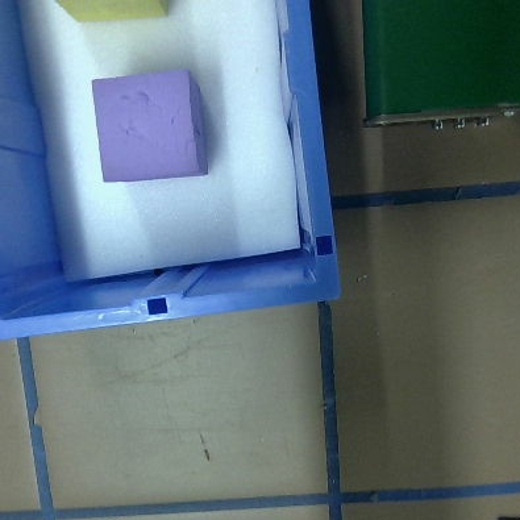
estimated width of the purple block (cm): 6.2
